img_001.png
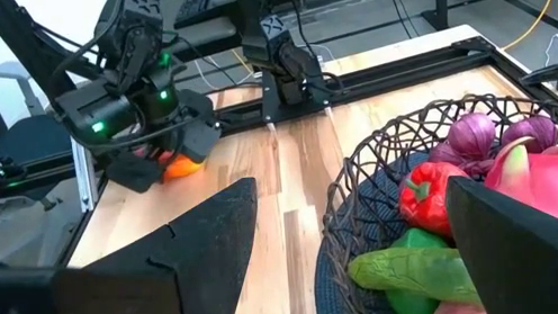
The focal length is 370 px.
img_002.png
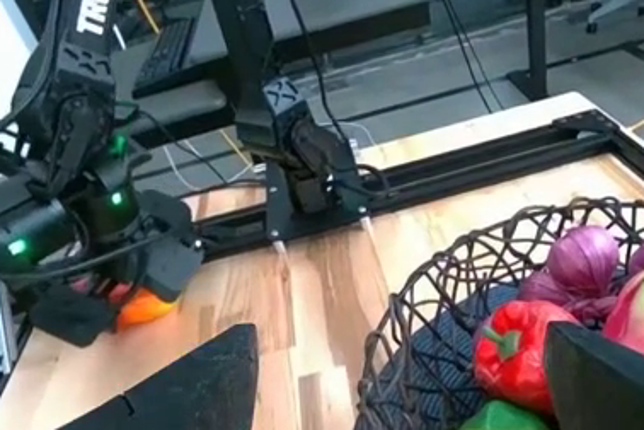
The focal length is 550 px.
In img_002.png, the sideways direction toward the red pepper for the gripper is right.
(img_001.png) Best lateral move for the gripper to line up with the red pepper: right.
